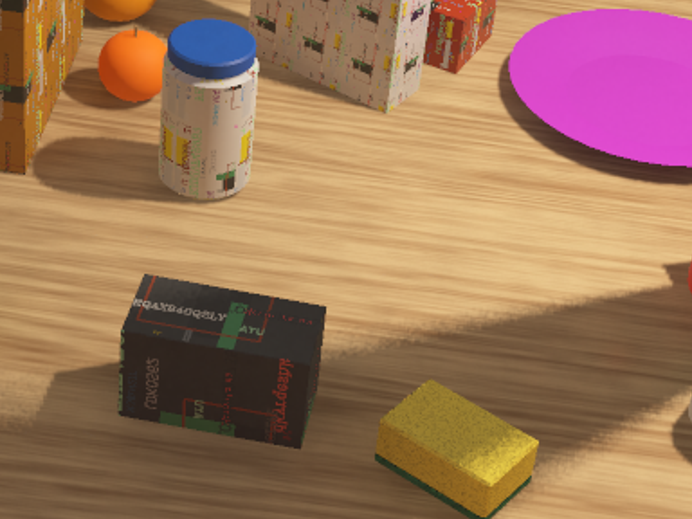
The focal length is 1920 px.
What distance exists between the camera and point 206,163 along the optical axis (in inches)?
59.77

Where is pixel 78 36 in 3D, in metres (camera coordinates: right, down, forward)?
(-0.238, -0.198, 1.698)

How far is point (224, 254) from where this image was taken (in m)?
1.493

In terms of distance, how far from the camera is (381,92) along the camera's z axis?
5.462 feet

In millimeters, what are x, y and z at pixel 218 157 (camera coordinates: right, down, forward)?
(-101, -81, 1517)

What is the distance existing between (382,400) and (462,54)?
1.520 feet

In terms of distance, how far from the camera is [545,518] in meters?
1.298

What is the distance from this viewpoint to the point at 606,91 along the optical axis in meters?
1.730

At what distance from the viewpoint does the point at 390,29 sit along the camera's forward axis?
1.625 m

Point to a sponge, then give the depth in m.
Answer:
(456, 451), 1.285 m

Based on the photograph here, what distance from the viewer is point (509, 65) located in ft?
5.630

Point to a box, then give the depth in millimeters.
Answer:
(220,361), 1291 millimeters

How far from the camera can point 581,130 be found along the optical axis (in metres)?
1.658
